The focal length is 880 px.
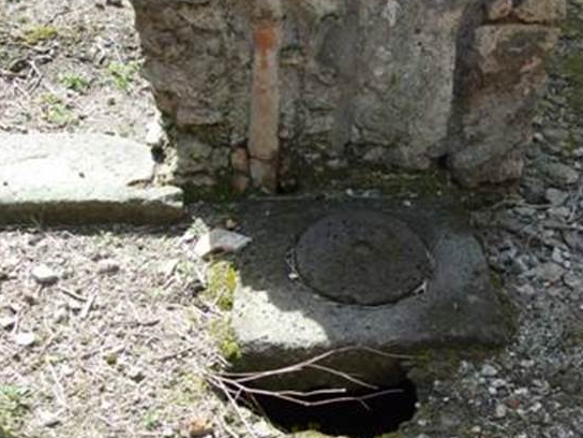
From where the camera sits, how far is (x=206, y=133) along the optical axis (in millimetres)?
3024

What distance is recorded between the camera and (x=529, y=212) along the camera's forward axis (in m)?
3.17

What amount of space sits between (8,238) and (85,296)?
376 mm

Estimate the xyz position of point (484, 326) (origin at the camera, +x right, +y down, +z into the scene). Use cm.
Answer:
(59, 33, 265)

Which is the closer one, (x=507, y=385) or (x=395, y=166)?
(x=507, y=385)

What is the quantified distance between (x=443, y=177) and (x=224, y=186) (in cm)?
78

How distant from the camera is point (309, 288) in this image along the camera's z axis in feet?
9.07

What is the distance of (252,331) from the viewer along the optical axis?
2622mm

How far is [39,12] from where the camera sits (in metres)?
4.06

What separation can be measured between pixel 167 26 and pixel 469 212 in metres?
1.22

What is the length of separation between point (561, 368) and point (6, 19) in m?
2.79

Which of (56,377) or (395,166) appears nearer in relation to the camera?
(56,377)

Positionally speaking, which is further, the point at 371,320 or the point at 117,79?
the point at 117,79

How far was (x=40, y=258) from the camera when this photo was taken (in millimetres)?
2901

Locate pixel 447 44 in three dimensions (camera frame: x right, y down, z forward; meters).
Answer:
(0.51, -0.56, 2.85)

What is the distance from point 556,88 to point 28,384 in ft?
8.48

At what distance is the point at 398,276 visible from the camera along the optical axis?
2.79 m

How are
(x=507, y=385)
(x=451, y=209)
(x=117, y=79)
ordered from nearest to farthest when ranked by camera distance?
(x=507, y=385) < (x=451, y=209) < (x=117, y=79)

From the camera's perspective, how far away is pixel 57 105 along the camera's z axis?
3.61 meters

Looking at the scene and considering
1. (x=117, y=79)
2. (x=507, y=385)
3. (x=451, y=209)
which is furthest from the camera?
(x=117, y=79)

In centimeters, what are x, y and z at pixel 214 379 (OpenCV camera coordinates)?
(-22, 46, 254)

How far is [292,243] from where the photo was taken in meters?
2.92

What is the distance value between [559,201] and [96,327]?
5.61ft
